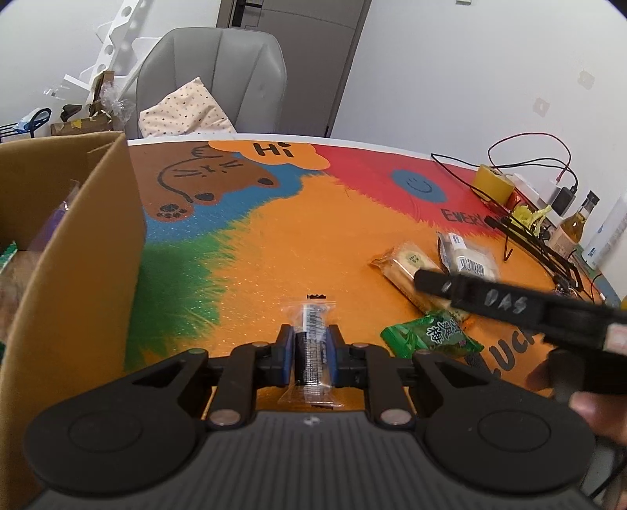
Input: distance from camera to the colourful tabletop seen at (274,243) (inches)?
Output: ~10.0 inches
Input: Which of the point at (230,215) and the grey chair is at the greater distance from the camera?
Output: The grey chair
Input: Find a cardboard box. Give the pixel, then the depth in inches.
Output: (82,251), 3.6 inches
